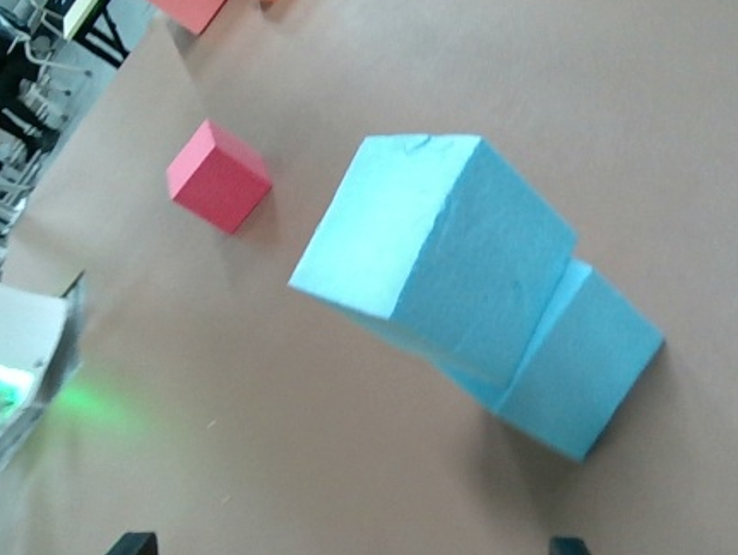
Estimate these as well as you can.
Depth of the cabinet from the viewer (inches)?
no cabinet in this image
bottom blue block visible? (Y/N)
Y
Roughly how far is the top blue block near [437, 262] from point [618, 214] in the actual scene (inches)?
6
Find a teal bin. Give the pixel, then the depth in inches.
no teal bin visible
